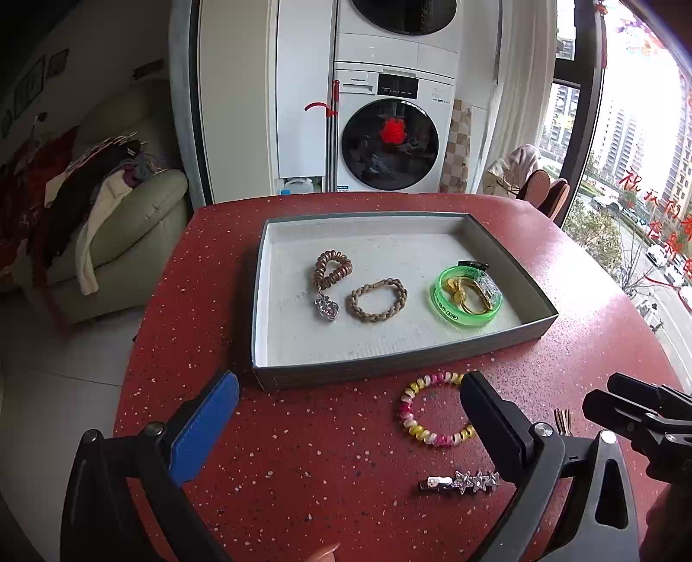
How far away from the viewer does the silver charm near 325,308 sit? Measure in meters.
0.25 m
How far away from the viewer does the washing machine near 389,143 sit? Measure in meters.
1.15 m
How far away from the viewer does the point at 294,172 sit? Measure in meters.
1.24 m
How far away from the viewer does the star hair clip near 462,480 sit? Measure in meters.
0.14 m
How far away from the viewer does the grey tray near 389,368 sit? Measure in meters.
0.20 m
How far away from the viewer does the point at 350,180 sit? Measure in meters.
1.27 m
